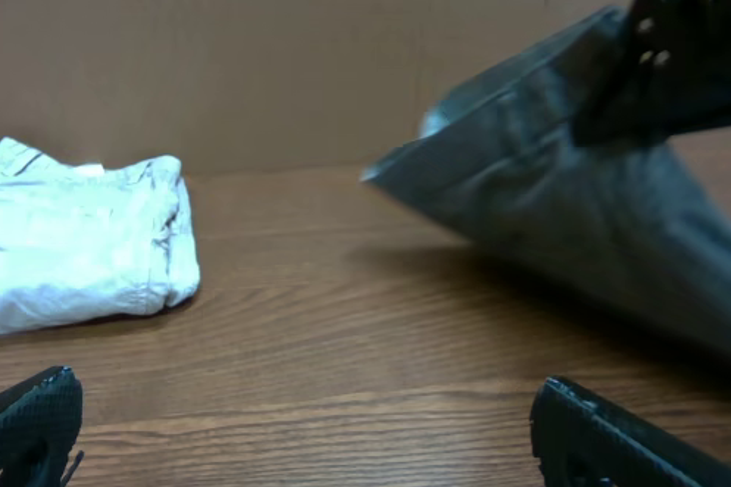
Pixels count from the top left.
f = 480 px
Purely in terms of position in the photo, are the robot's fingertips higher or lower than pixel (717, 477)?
higher

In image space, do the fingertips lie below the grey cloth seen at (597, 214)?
yes

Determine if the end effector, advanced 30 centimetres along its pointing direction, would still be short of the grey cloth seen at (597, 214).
no

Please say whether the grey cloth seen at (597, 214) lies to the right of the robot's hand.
yes

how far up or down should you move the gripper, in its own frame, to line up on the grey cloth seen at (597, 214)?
3.9 centimetres down

